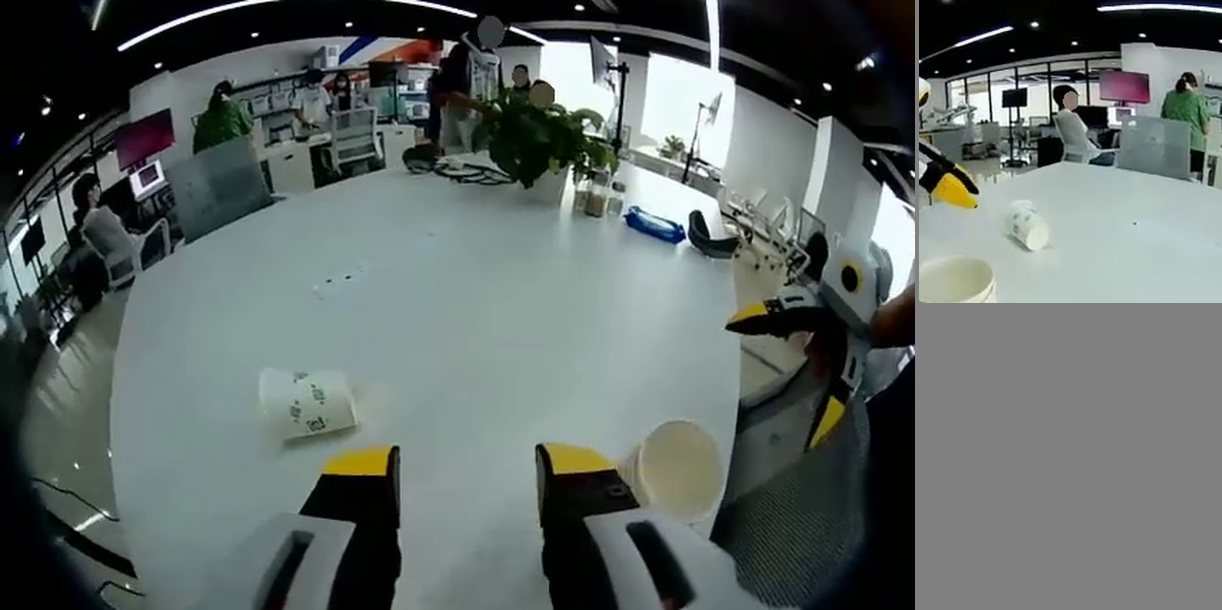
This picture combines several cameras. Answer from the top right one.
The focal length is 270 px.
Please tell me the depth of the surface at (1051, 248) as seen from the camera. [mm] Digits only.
465

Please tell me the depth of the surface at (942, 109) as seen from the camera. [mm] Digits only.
4902

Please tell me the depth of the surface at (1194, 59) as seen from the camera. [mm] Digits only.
4564

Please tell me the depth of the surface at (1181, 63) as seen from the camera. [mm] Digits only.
4668

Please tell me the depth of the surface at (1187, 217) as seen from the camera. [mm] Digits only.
672

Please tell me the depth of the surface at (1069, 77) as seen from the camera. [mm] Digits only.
5803

